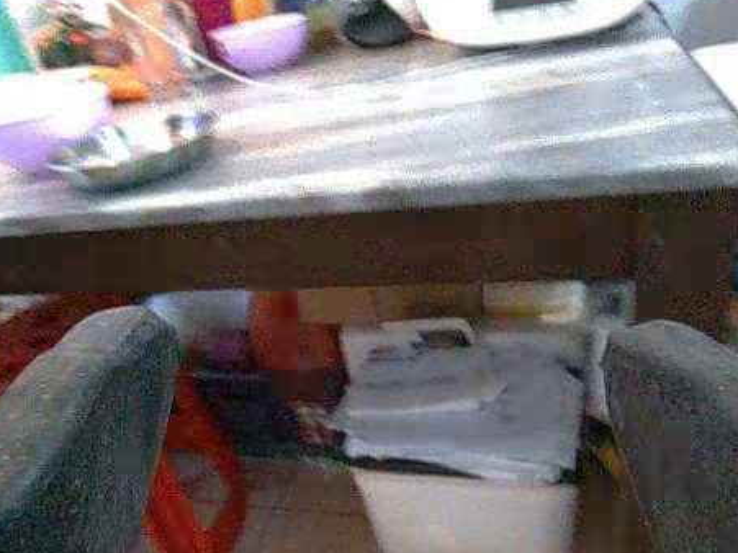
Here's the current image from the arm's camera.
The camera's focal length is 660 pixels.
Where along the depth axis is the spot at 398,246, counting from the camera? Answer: 50.2 cm
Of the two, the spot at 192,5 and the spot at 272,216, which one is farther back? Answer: the spot at 192,5
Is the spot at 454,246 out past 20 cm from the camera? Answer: yes
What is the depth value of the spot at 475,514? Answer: 91.9 cm
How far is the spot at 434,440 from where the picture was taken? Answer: 89.2 cm
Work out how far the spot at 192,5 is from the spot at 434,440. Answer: 76.6 cm
